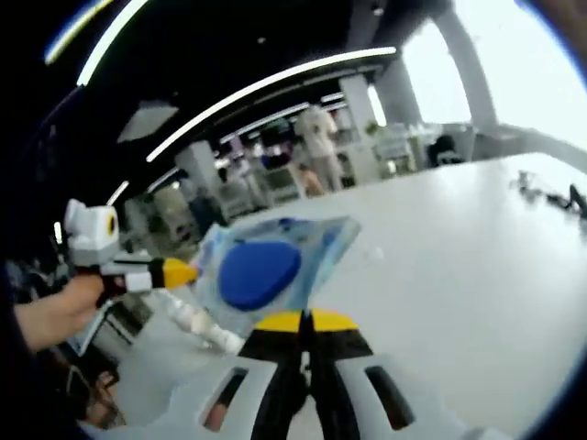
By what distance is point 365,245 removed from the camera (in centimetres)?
50.6

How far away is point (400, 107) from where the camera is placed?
3.777 metres

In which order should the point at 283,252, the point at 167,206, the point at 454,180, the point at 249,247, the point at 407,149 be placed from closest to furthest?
the point at 283,252 < the point at 249,247 < the point at 454,180 < the point at 407,149 < the point at 167,206

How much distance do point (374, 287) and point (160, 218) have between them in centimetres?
532.0

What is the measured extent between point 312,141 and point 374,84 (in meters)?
4.410

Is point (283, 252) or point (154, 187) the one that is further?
point (154, 187)

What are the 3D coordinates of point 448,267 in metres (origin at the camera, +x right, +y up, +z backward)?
(0.306, -0.091, -0.318)

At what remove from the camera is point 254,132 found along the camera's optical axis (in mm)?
4953

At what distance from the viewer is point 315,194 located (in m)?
2.413

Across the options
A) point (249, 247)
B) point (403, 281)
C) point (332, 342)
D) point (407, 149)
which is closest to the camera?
point (332, 342)

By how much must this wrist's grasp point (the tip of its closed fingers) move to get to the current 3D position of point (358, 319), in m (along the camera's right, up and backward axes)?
(0.088, -0.116, -0.183)

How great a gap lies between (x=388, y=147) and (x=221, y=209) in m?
2.834

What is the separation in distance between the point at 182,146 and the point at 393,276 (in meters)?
5.781

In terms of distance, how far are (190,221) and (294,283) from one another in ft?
13.856

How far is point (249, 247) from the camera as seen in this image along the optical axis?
0.694ft

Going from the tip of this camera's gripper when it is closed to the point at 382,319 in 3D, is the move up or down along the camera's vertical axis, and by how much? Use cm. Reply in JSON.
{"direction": "down", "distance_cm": 11.0}

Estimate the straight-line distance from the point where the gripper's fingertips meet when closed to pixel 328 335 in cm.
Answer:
5.2

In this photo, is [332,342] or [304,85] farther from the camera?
[304,85]

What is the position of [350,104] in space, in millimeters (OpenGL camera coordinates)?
(1327, 3295, -4524)

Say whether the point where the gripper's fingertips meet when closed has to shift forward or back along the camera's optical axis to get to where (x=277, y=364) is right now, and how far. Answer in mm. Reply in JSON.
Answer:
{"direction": "back", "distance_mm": 70}

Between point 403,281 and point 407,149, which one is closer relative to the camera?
point 403,281

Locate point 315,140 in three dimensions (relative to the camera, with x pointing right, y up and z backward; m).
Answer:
(0.163, 1.078, -2.368)

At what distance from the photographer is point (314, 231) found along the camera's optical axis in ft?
0.553

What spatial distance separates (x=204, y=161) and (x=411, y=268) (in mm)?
5486

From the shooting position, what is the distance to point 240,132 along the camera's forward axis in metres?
4.937

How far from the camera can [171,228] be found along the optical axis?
383.0 cm

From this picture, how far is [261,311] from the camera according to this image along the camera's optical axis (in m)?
0.149
